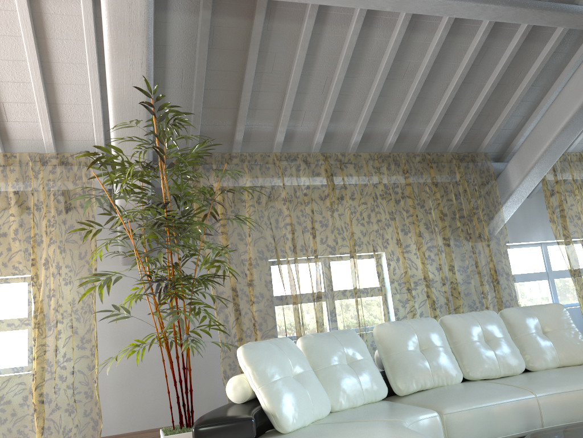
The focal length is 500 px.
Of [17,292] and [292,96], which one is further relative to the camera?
[17,292]

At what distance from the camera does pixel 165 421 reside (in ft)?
16.6

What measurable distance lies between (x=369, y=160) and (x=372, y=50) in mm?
6305

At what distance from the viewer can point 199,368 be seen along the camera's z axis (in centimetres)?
527

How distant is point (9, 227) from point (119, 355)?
7.78m

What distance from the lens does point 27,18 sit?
3.62 m

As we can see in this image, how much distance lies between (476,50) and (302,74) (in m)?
1.69

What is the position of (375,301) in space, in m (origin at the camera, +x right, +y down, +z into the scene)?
(1.71, 1.69, 10.30)

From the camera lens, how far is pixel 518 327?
3313 millimetres

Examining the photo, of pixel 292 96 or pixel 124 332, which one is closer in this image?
pixel 292 96

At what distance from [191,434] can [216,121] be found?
9.26 feet

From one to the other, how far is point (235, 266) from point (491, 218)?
5582 mm

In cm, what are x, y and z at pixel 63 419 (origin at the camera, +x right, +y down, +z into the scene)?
(-451, 396, 999)

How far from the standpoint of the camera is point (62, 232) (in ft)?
35.8

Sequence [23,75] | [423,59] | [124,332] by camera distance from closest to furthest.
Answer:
[23,75]
[423,59]
[124,332]

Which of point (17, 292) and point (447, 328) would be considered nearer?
point (447, 328)

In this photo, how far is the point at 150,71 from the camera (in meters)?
3.61

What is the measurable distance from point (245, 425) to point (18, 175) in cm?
1102

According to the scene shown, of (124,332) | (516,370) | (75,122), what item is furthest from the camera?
(124,332)

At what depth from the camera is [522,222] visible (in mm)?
6928

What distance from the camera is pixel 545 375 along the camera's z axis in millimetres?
2969

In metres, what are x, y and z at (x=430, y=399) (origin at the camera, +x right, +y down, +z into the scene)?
(0.73, 0.95, 2.66)

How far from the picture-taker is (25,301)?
430 inches
